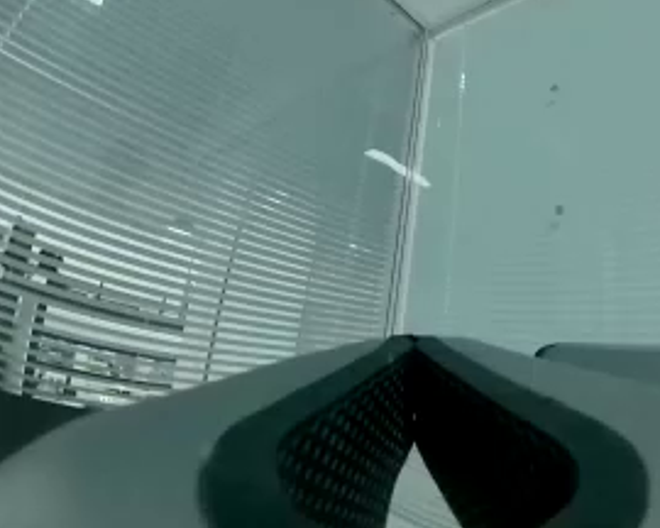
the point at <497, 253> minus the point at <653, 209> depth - 28.4 centimetres
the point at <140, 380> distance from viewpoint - 70.8 centimetres
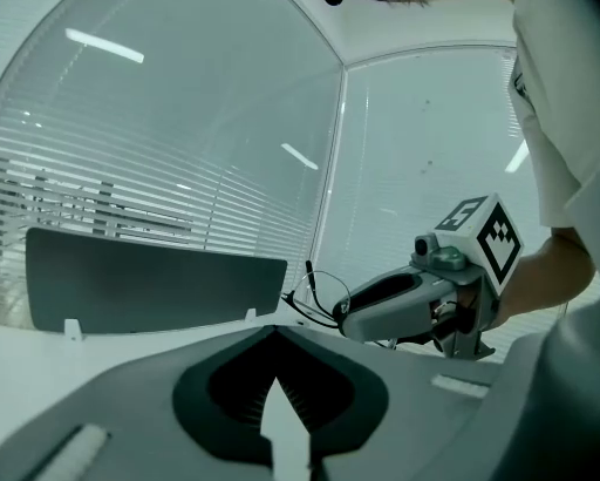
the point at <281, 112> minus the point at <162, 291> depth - 25.5 centimetres
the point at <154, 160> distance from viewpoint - 32.3 centimetres
